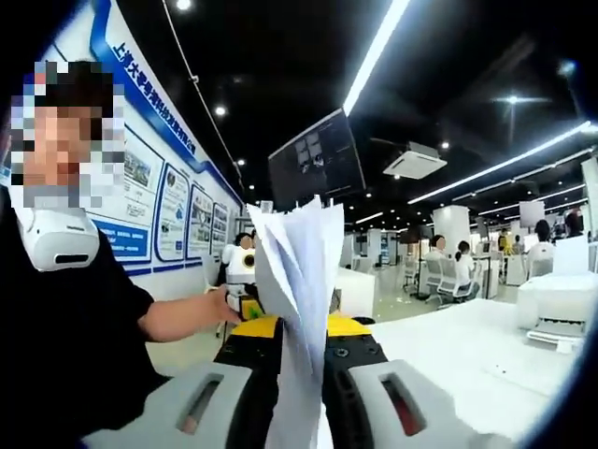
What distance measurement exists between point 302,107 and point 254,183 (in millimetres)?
3014

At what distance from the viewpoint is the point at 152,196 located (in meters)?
1.533

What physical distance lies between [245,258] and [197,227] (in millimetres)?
2835

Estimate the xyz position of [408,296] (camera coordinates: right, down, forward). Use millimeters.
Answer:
(2409, 1541, 3689)

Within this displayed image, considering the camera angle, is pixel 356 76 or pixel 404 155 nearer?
pixel 356 76

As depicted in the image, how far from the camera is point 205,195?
2.987 metres

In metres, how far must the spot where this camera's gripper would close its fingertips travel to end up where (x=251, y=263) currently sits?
0.232

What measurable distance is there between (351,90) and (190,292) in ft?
10.470

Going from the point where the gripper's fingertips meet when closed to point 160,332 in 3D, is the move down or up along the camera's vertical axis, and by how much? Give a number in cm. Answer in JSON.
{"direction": "down", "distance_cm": 16.6}

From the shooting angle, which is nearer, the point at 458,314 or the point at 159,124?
the point at 458,314

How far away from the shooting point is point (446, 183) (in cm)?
373.6

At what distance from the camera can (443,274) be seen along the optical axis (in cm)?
244.1

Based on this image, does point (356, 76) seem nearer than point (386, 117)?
Yes

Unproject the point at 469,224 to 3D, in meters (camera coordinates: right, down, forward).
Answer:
(5.706, -0.113, 4.799)

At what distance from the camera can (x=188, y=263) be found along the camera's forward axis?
240.4 cm

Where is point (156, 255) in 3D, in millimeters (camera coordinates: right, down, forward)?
(-1487, 295, 1632)

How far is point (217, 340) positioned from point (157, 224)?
4.602 ft

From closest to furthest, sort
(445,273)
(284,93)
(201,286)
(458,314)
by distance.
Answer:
(458,314), (284,93), (445,273), (201,286)

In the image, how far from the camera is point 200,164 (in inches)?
102.64

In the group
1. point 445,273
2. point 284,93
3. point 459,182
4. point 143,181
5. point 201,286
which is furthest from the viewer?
point 459,182

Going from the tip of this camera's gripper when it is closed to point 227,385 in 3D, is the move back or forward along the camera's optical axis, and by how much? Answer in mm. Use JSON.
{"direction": "back", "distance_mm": 79}

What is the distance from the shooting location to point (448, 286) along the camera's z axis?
7.251 feet

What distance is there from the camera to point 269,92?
2.023 metres

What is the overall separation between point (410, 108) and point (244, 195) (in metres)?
4.794

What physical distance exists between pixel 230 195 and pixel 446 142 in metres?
4.644

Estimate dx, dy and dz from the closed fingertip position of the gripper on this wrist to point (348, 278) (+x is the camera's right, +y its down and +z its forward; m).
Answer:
(0.495, 0.471, 1.820)

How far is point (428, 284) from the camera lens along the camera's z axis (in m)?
2.822
